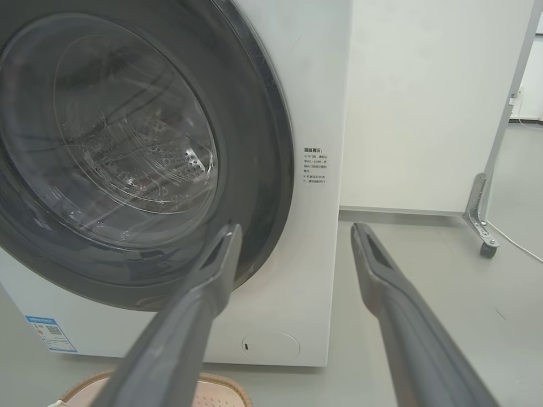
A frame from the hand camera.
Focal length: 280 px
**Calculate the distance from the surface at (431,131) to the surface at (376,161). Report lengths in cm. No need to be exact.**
19 cm

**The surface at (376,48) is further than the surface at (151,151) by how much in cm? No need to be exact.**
39 cm

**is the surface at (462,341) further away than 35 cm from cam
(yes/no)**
yes

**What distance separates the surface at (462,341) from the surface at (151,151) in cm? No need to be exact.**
73 cm

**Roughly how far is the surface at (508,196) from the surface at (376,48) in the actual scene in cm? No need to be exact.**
102 cm

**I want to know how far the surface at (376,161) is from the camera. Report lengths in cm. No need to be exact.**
95 cm

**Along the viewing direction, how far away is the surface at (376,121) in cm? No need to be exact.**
89 cm

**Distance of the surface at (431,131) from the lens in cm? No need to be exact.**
87 cm

